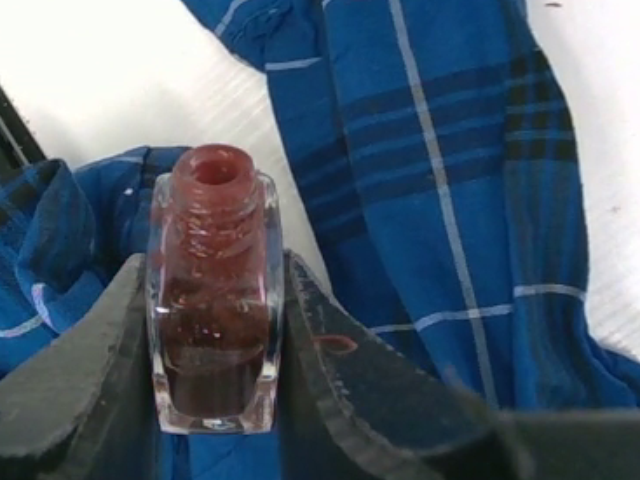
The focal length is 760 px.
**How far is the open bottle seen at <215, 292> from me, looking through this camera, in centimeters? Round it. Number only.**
11

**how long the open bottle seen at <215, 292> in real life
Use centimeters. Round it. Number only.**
5

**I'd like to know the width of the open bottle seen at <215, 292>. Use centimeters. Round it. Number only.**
2

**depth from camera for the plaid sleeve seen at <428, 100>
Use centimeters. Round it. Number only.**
26

